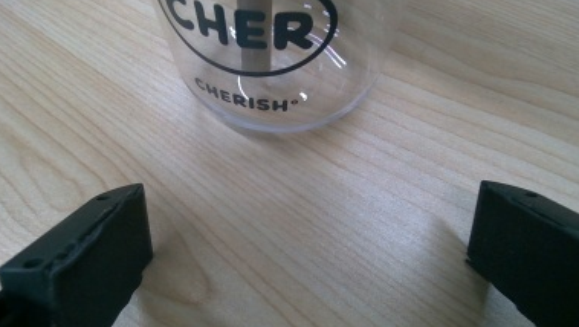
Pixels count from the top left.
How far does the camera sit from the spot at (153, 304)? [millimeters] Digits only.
90
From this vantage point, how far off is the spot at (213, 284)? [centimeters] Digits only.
9.3
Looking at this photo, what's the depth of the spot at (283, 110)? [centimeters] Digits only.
10.5
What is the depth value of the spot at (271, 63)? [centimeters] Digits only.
7.9
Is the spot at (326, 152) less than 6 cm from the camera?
No
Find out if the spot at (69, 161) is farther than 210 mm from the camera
No
